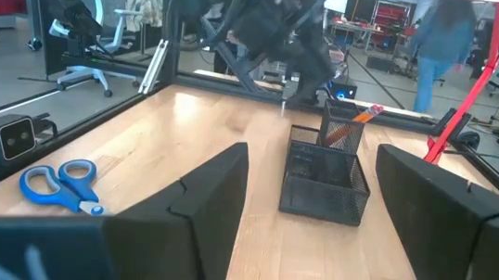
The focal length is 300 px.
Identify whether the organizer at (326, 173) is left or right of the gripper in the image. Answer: Right.
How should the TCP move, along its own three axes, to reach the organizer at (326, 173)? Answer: Right by 5.9 cm, down by 21.0 cm, forward by 32.5 cm.
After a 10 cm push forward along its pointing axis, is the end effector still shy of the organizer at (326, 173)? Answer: Yes
